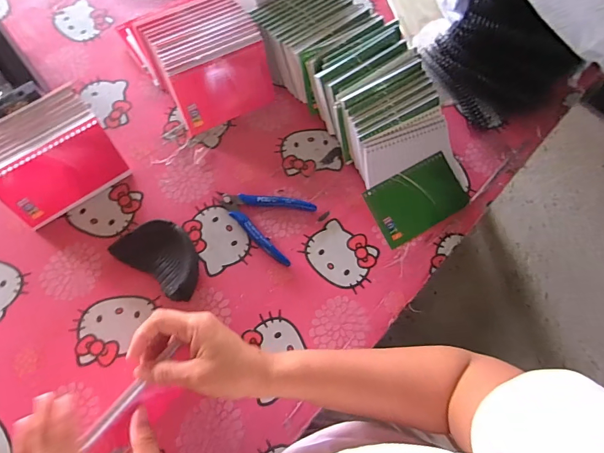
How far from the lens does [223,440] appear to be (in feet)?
1.218

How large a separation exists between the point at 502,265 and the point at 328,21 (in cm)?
121.4

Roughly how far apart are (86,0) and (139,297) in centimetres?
47.5

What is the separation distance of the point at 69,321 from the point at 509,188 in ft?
5.124

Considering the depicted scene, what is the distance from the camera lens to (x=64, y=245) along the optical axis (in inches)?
16.27

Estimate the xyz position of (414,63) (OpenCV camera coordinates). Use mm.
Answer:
(144, -212, 498)

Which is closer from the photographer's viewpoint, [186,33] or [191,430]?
[191,430]

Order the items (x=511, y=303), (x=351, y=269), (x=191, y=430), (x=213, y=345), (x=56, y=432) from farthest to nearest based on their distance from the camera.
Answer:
(x=511, y=303) > (x=351, y=269) > (x=191, y=430) > (x=213, y=345) > (x=56, y=432)

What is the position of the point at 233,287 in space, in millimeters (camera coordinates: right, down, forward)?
(-80, 71, 426)

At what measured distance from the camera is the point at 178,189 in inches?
18.01

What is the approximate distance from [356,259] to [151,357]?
0.834 feet

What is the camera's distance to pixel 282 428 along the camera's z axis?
38.2 centimetres

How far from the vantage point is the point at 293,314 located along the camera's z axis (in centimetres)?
42.4

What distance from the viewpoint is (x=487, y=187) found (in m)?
0.517

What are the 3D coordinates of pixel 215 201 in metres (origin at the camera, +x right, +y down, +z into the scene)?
(-0.109, -0.031, 0.458)

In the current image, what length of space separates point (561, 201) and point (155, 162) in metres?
1.570

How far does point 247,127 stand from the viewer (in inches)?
19.75

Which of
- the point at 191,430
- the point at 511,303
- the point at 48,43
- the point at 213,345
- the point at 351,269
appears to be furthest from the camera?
the point at 511,303

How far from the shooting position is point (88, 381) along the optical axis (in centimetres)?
37.1

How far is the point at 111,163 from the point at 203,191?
0.367 ft

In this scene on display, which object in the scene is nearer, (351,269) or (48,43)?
(351,269)

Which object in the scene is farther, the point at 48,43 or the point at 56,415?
the point at 48,43

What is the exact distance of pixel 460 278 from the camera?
140.9 cm
